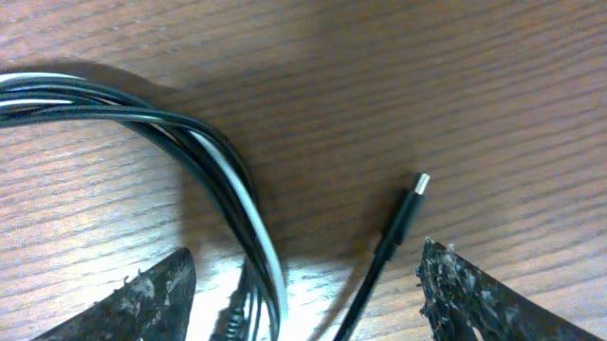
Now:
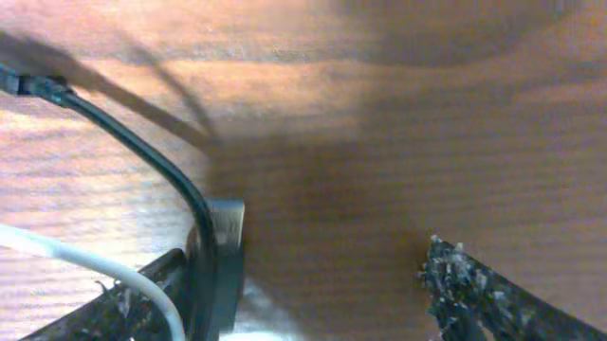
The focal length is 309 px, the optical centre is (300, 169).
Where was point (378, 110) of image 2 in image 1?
out of view
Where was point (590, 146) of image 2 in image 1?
out of view
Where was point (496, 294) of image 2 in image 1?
on the gripper
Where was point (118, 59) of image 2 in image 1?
out of view
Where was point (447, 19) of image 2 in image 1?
out of view
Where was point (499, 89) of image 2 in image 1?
out of view
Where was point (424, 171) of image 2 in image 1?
out of view
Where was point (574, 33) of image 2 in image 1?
out of view
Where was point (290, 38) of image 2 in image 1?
out of view
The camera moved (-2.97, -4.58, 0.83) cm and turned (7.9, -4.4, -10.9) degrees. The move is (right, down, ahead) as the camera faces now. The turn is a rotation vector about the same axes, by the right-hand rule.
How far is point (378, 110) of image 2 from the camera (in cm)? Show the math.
In image 1: out of view, so can't triangulate
Depth by eye ≈ 9.8 cm
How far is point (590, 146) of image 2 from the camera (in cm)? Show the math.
In image 1: out of view, so can't triangulate
Depth by eye ≈ 9.6 cm
